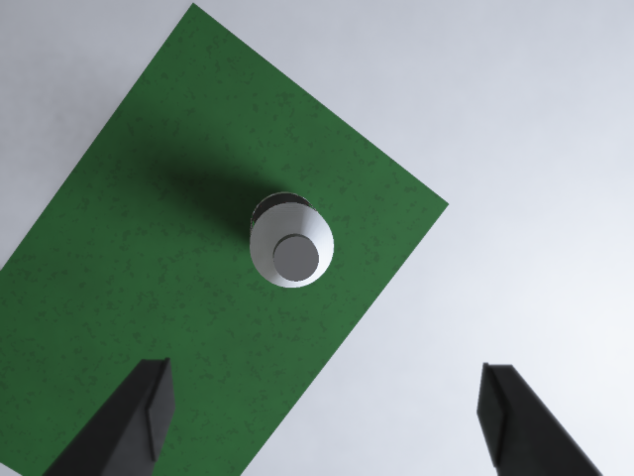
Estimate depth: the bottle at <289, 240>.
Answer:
0.416 m
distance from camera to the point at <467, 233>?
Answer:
0.592 m
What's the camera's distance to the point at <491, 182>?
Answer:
0.587 m
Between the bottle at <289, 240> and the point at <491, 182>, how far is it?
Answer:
0.253 m
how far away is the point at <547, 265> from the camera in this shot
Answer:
0.605 m
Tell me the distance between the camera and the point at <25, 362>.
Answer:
0.570 m
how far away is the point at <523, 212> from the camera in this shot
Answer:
0.594 m
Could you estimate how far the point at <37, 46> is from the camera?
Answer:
0.530 m
